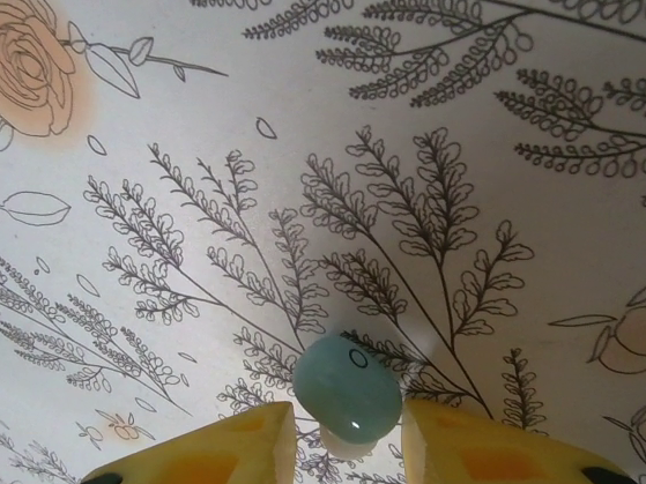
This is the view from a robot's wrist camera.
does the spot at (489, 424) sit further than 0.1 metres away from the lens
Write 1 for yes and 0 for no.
0
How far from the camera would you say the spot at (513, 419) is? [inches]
~3.3 inches
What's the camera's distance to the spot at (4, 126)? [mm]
~97 millimetres
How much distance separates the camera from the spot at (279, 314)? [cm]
~9.2 centimetres
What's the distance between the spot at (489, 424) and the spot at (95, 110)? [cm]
~9.2 centimetres
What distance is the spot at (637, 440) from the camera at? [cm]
~7.5 centimetres
